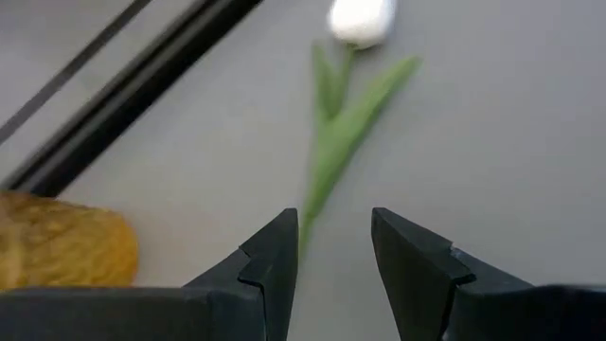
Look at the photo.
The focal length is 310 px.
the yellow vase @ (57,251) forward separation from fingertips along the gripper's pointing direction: 2.1 cm
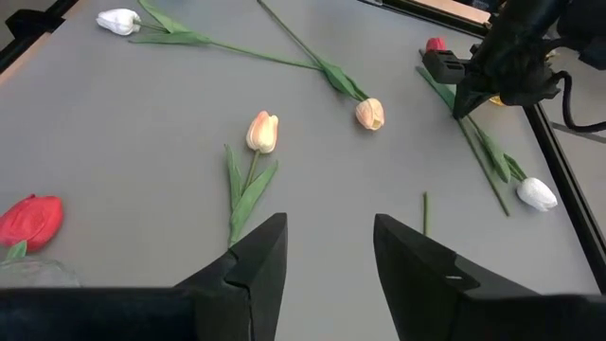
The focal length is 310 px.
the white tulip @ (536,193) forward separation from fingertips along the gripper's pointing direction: 26.0 cm
